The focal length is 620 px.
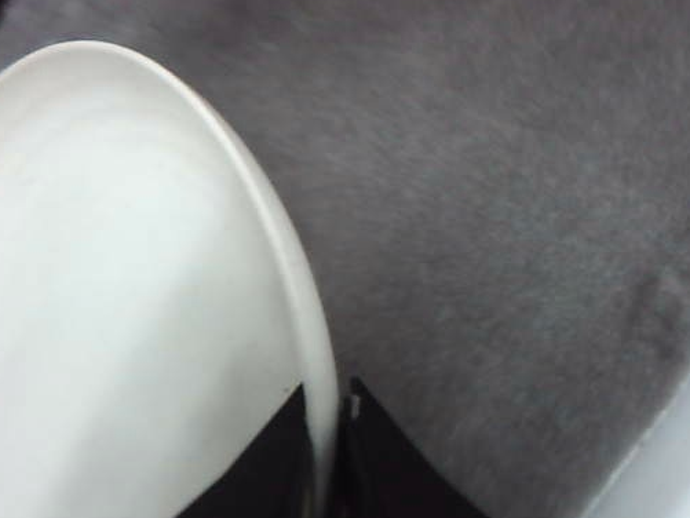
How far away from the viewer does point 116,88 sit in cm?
17.4

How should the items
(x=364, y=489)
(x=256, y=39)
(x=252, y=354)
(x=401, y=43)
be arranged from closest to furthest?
(x=364, y=489) → (x=252, y=354) → (x=401, y=43) → (x=256, y=39)

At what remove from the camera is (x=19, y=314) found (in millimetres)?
207

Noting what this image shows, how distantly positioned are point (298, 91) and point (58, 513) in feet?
0.49

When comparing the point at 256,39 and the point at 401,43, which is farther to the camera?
the point at 256,39

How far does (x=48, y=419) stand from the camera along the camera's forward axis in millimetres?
192

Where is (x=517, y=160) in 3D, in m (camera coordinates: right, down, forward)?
(0.050, -0.029, 0.182)

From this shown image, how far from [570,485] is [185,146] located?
129mm

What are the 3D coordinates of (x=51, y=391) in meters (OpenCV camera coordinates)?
(-0.091, 0.041, 0.193)

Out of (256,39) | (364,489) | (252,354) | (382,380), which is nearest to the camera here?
(364,489)

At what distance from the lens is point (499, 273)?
175 millimetres

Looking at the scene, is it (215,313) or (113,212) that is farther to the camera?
(113,212)

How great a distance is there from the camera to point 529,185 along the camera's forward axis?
17.9 cm

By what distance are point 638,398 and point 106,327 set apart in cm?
14.4

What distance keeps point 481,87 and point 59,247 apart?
0.462 feet

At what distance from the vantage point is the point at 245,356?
14.3 cm

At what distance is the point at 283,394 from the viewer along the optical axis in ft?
0.44

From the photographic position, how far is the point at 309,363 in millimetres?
112

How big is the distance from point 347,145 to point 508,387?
89mm

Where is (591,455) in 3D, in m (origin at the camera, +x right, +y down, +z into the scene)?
(0.061, 0.048, 0.157)

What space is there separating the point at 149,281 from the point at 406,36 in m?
0.11

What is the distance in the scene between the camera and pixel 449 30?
0.657 ft

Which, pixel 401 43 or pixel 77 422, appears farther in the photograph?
pixel 401 43
